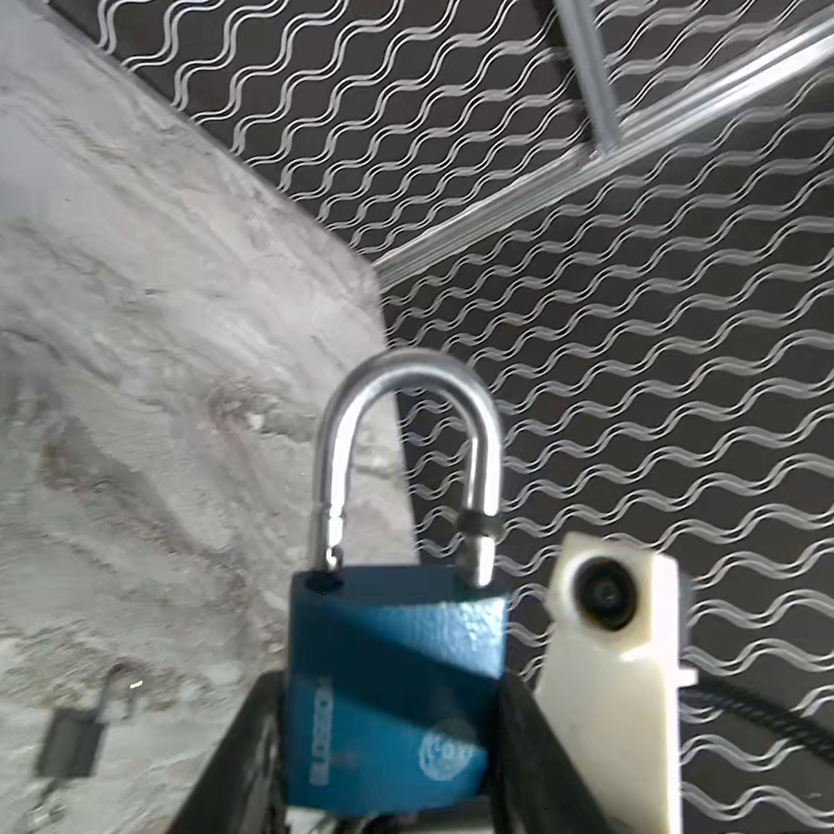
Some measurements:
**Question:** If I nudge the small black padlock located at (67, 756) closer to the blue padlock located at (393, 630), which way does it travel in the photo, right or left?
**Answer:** right

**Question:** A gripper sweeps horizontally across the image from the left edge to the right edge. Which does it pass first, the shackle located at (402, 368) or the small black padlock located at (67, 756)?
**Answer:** the small black padlock

